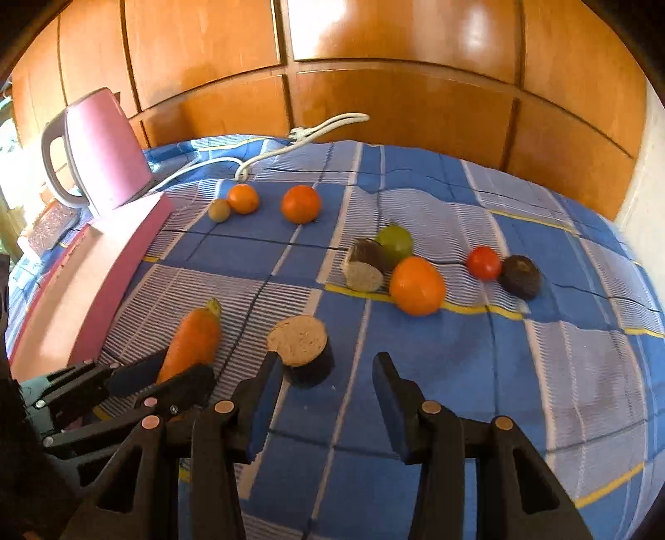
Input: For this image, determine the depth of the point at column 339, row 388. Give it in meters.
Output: 0.137m
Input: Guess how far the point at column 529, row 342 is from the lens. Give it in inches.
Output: 5.6in
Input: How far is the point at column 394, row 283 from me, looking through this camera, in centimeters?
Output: 16.5cm
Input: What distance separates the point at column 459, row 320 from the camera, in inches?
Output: 6.4in
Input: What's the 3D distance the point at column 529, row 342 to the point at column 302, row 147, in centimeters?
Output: 39.3cm
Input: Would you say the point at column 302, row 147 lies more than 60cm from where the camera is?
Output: No
